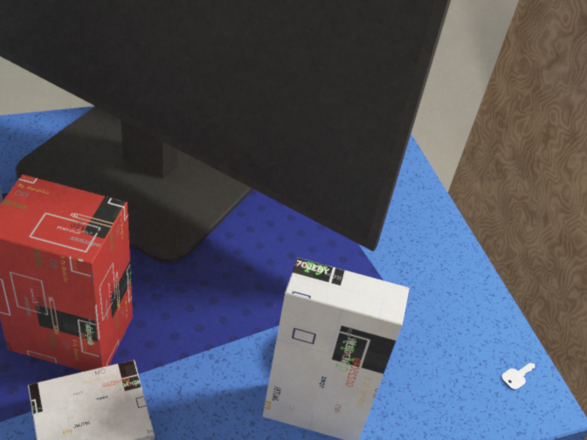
**The key at (516, 376) farther than pixel (72, 405) by (cm)?**
10.2 cm

**I need to know: is the monitor at (221, 103) nearer the camera than the box at (60, 272) is? Answer yes or no.**
No

**Please report the distance between the lens and pixel (408, 22). Report lengths in cm.**
56.5 cm

**Please report the distance between the lens and pixel (180, 68). Report lengths in cm.**
72.1 cm

